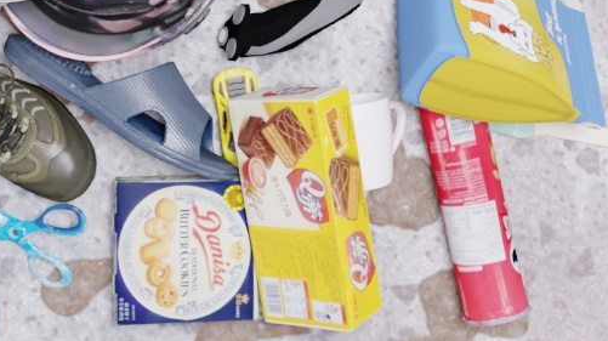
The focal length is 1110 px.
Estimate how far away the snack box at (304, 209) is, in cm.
109.4
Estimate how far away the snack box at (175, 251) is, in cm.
112.8
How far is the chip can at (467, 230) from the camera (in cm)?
115.3
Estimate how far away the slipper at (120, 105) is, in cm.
109.7
